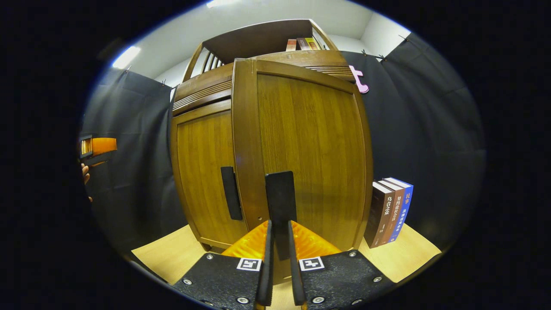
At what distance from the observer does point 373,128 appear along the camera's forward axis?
27.99 inches

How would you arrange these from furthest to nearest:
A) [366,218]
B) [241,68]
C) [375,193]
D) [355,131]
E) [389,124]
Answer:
[389,124] → [375,193] → [366,218] → [355,131] → [241,68]

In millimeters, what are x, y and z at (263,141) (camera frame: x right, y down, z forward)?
(-18, -26, 183)

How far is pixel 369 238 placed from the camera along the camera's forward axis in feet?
1.205

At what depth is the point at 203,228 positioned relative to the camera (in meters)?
0.376

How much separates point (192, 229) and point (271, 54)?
73.0cm

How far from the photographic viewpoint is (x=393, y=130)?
2.177 feet

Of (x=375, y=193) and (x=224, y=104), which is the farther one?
(x=375, y=193)

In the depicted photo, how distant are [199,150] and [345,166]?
37.0cm

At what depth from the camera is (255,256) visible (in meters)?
0.079

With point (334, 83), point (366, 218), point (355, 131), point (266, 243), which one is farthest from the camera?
point (366, 218)

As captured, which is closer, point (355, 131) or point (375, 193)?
point (355, 131)

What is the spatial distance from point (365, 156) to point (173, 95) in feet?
4.509

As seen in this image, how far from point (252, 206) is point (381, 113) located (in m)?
0.994

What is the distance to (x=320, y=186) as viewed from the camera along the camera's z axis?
22.7cm

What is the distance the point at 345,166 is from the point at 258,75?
0.240 m

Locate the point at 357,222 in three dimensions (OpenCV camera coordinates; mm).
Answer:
(213, 195, 282)

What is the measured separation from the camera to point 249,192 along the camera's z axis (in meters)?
0.174

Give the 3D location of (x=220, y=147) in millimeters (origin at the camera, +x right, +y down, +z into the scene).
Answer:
(-145, -32, 330)

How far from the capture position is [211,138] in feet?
1.092

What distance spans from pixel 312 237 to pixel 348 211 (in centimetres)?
20.4

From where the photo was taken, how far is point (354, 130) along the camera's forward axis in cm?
25.8

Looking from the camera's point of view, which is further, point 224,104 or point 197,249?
point 197,249
